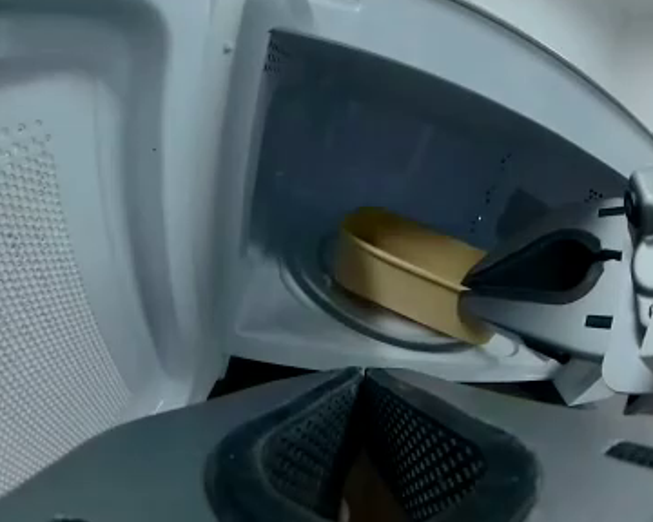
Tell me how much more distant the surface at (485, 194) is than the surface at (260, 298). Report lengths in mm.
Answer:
around 140mm
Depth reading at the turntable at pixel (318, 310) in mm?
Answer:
around 215mm
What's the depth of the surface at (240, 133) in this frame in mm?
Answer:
around 109mm
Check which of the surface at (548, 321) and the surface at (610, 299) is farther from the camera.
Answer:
the surface at (548, 321)
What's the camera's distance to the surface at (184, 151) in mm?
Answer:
around 87mm
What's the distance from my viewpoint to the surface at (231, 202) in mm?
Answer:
around 125mm
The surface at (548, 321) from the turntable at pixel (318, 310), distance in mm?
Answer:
around 157mm
